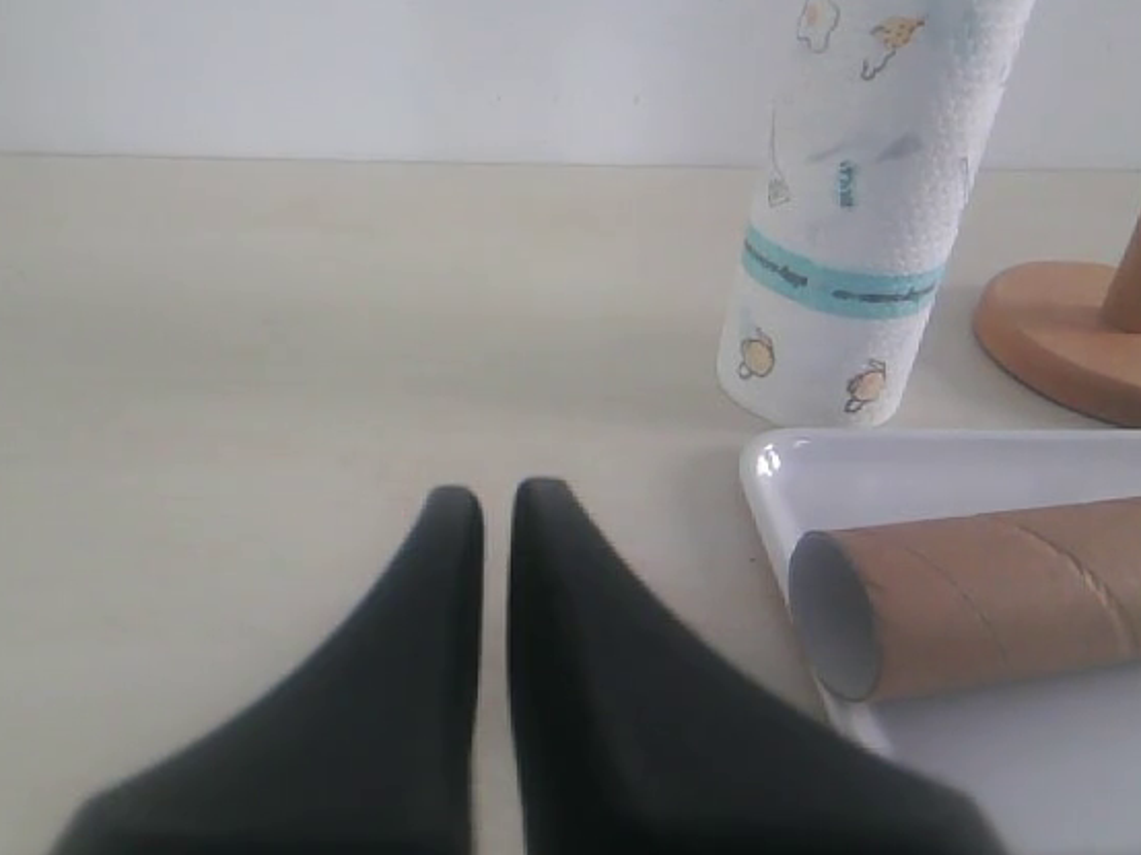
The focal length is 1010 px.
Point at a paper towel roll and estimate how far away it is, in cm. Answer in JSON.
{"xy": [874, 151], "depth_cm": 37.4}
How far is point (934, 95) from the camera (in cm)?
36.0
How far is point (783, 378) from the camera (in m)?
0.430
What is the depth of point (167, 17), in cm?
61.5
